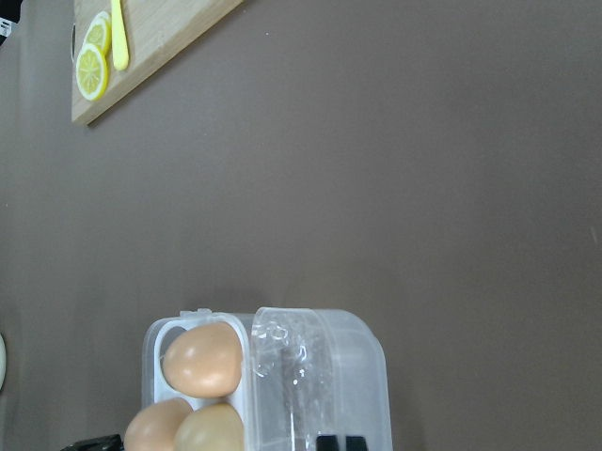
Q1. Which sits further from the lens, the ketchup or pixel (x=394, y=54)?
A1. I can't see the ketchup here.

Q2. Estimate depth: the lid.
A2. About 8.0 inches.

